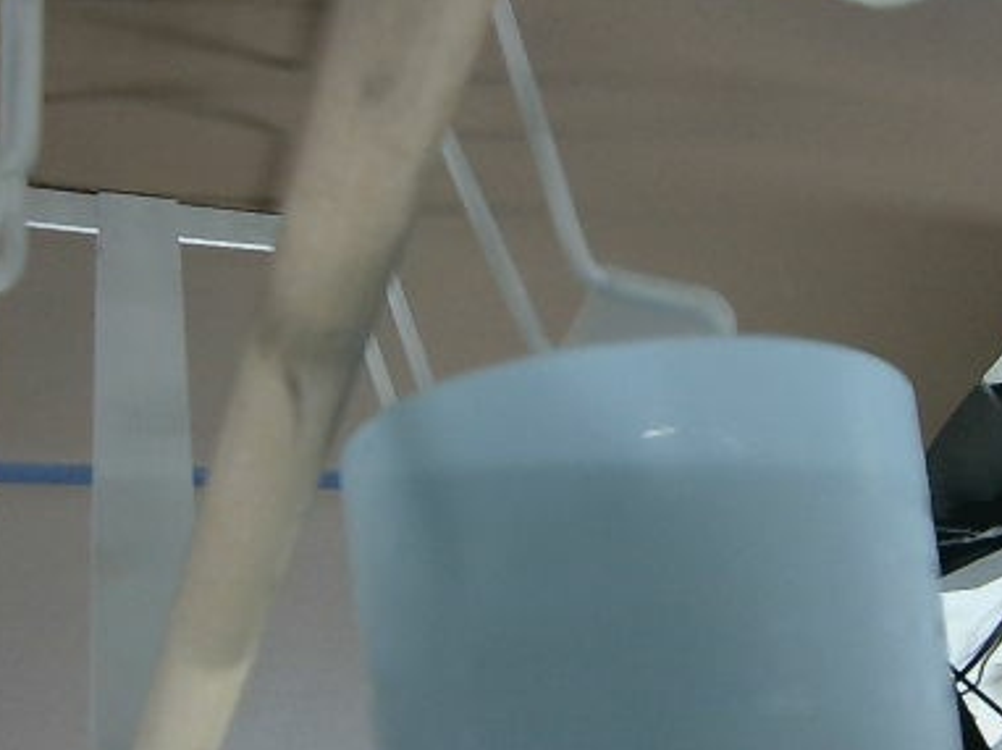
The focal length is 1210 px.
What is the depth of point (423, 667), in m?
0.125
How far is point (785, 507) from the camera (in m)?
0.120
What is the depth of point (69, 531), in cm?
40.9
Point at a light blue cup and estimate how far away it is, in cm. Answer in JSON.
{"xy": [649, 559], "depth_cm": 11.6}
